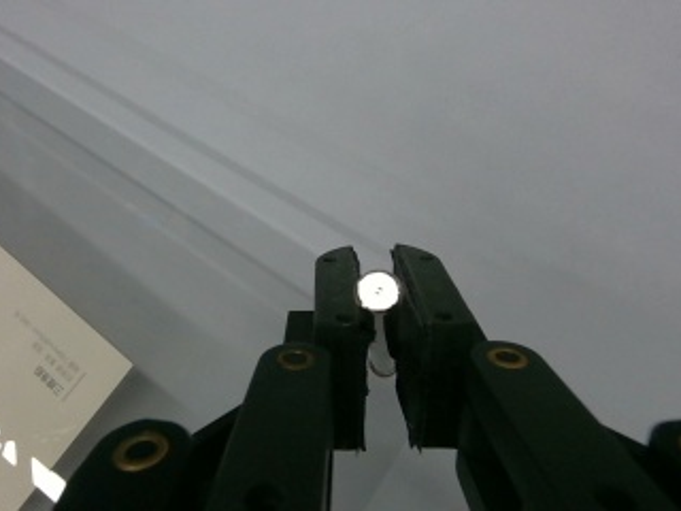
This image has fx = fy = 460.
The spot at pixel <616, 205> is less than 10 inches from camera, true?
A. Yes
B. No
A
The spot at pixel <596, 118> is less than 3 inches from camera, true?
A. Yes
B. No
B
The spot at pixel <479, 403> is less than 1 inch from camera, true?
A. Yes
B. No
B
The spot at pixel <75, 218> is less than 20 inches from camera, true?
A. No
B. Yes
B
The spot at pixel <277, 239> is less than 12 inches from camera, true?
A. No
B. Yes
B
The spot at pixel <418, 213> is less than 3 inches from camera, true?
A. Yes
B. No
B
